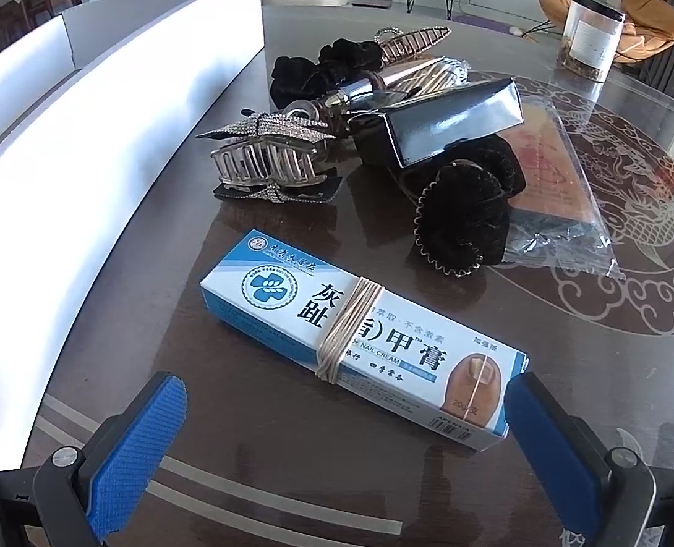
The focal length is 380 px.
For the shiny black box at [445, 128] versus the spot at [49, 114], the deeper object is the shiny black box at [445, 128].
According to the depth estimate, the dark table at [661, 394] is 6.6 inches from the camera.
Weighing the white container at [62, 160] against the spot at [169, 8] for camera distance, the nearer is the white container at [62, 160].
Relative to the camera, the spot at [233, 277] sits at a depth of 7.0 inches.
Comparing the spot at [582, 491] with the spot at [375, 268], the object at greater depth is the spot at [375, 268].
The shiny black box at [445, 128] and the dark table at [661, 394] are 8.6 inches apart.
